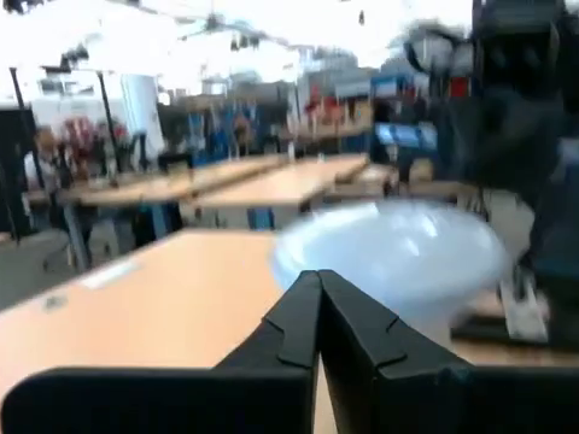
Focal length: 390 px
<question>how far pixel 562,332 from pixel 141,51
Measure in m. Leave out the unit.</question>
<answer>5.274</answer>
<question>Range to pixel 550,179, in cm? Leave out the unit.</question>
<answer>23.3</answer>
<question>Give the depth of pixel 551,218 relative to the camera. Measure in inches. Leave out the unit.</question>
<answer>21.0</answer>
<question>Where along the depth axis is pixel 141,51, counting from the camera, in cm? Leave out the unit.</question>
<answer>479.5</answer>
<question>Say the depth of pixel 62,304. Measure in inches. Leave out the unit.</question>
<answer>38.1</answer>
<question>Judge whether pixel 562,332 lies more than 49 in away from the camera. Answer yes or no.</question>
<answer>no</answer>
